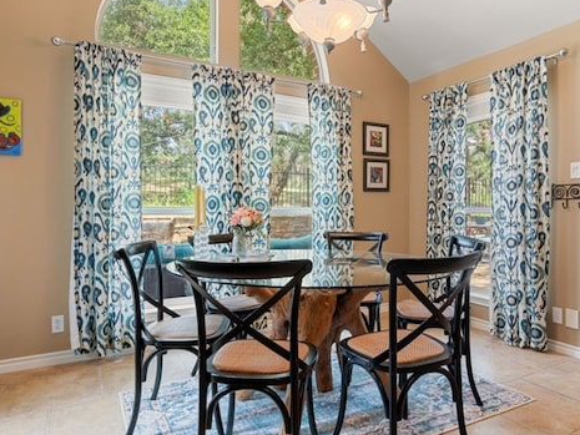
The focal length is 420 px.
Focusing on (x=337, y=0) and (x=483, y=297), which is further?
(x=483, y=297)

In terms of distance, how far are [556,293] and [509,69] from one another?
1815 mm

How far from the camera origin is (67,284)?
307cm

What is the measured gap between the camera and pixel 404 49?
13.4 feet

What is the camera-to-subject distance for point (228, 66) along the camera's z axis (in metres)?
3.50

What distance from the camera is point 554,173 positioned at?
122 inches

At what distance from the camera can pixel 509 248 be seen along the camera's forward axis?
3.23 m

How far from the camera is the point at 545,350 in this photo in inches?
121

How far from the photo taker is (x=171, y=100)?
3431mm

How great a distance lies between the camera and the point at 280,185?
12.9 feet

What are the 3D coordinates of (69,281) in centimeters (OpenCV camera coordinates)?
(-157, 45, 307)

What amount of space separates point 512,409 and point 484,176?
2.18m

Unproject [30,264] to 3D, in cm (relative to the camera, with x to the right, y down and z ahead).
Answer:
(-177, 32, 296)

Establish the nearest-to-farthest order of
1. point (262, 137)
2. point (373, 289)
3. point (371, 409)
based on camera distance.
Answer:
point (373, 289) → point (371, 409) → point (262, 137)

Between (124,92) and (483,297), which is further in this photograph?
(483,297)

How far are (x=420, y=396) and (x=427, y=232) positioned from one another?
2.03 m

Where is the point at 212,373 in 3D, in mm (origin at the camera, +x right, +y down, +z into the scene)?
(-305, 622, 1691)

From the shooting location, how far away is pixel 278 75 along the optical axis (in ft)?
12.4

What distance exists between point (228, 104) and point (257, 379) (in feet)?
7.86

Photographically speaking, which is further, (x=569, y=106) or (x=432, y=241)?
(x=432, y=241)

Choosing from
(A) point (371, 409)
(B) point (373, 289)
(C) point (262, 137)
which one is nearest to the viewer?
(B) point (373, 289)

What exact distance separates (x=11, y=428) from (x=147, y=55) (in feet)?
8.31

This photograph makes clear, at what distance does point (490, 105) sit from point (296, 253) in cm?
211
